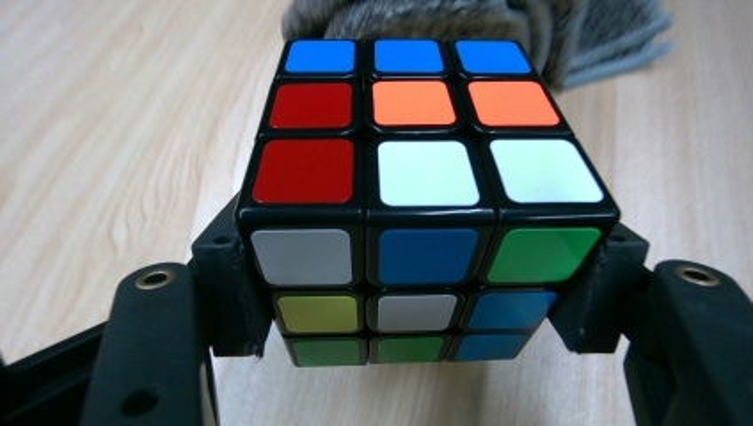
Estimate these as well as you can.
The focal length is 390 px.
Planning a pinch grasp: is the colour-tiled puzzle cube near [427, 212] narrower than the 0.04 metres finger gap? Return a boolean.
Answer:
False
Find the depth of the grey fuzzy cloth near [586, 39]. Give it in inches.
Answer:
The camera is 7.2 inches from the grey fuzzy cloth near [586, 39].
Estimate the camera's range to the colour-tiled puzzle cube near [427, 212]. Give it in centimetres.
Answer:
Maybe 6.5 centimetres.
